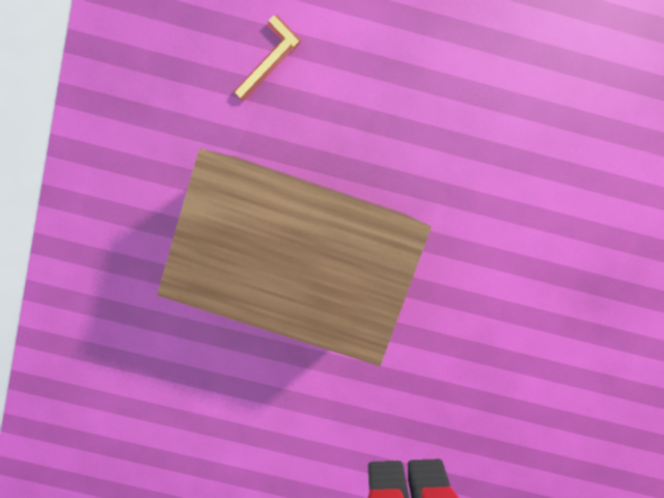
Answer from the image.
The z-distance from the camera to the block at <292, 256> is fifteen centimetres.
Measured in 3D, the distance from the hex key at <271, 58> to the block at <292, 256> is nine centimetres.
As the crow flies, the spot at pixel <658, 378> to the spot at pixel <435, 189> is thirteen centimetres.
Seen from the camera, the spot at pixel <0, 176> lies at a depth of twenty centimetres.
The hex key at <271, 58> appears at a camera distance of nineteen centimetres.
